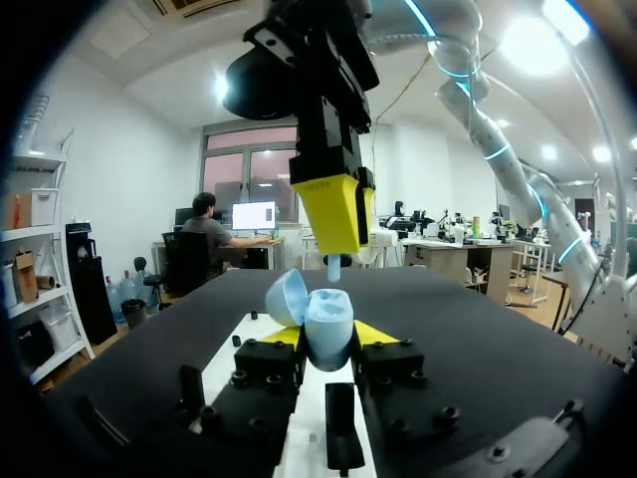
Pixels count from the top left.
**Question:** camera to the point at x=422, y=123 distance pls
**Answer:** I'd say 252.2 cm.

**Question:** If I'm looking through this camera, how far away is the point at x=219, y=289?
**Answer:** Close to 45.7 cm.

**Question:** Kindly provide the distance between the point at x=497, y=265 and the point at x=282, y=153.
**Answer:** That's roughly 304.6 cm.

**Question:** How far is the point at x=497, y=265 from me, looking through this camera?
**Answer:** I'd estimate 139.2 cm.

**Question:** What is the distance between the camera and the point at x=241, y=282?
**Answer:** 52.7 cm or so.

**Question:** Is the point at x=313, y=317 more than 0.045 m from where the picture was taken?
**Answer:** Yes.

